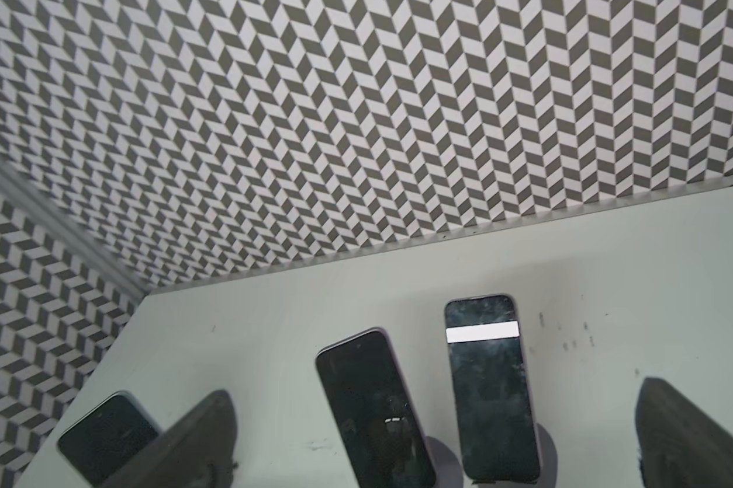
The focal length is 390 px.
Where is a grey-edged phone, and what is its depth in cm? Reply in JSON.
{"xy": [482, 323], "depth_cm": 35.7}
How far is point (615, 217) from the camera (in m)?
0.57
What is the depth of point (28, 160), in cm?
64.4
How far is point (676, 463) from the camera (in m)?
0.08
